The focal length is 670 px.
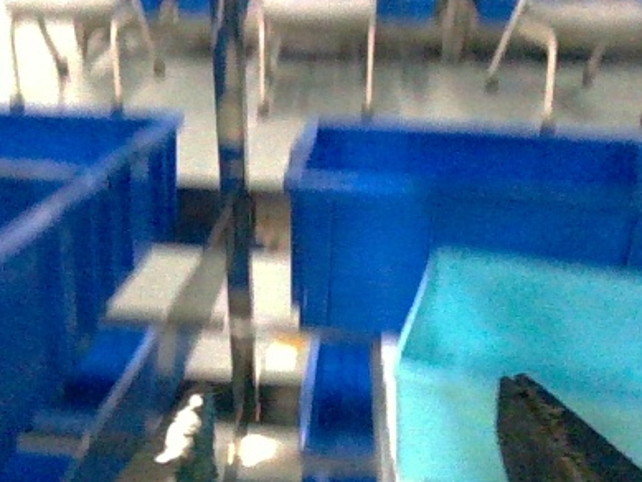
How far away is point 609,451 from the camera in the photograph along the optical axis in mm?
80

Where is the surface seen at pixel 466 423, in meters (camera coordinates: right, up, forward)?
(0.098, -0.124, 0.454)

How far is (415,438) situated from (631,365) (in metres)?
0.28

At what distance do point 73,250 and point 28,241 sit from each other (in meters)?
0.12

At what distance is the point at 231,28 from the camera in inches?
34.29

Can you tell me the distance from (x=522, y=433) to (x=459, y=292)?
0.58 metres

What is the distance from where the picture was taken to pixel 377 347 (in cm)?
70.6

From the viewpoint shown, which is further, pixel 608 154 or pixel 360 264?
pixel 608 154

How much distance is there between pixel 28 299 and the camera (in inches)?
20.00

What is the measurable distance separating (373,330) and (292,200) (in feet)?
0.55

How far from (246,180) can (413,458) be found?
588mm

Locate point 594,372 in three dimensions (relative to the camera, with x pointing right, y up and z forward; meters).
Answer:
(0.263, -0.127, 0.649)

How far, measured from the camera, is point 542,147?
3.163 feet

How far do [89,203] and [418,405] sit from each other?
1.135 ft

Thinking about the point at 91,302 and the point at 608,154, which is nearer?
the point at 91,302

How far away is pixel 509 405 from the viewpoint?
10.2 centimetres

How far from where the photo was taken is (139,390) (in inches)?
20.98

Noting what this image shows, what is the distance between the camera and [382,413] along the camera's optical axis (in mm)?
597

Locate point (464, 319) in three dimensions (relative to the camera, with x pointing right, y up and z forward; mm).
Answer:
(141, -78, 669)

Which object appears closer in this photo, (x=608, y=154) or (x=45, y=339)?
(x=45, y=339)

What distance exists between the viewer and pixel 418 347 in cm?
55.9
